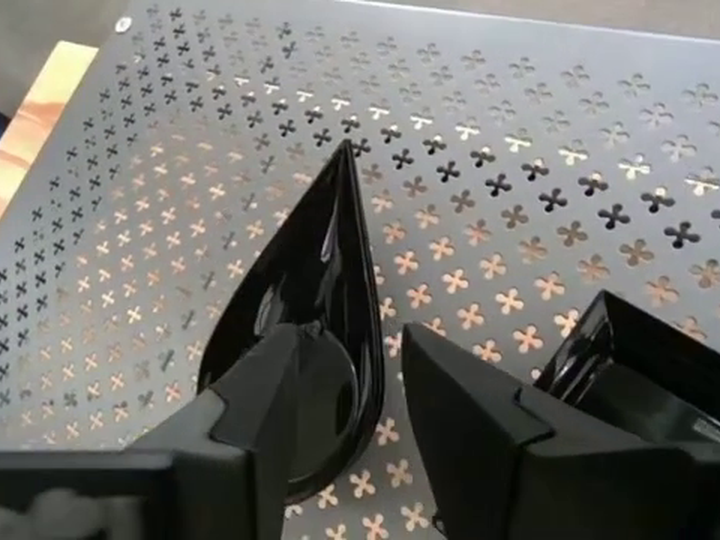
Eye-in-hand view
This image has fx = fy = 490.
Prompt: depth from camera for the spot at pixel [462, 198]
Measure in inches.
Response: 6.1 in

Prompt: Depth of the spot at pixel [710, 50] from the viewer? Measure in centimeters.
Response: 14.4 cm

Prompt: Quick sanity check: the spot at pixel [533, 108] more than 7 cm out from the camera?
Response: yes

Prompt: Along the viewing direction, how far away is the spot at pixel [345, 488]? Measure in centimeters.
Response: 13.9 cm

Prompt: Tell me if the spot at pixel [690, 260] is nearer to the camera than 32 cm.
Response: yes

